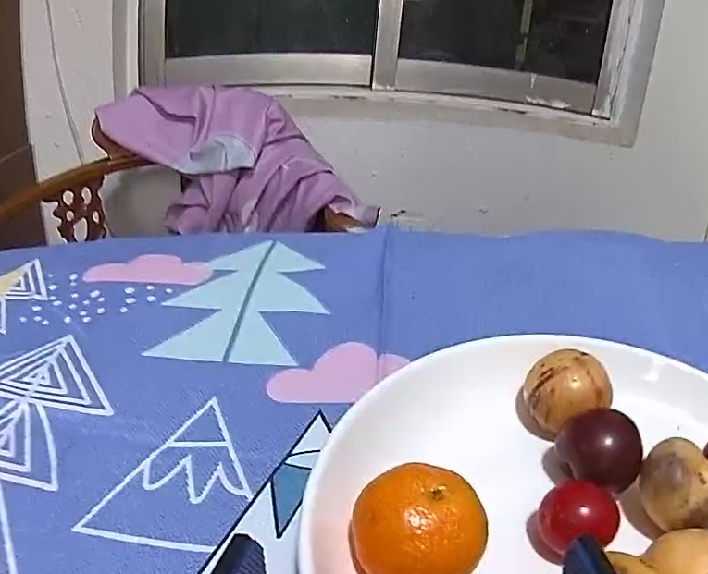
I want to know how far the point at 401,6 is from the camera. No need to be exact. It's roughly 4 feet from the lens.
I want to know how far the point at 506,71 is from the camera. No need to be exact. It's roughly 4 feet from the lens.
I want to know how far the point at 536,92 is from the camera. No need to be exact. It's roughly 4 feet from the lens.
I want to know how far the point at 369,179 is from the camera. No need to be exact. It's roughly 4 feet from the lens.
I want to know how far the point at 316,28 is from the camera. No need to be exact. It's roughly 4 feet from the lens.
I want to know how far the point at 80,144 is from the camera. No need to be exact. It's roughly 4 feet from the lens.
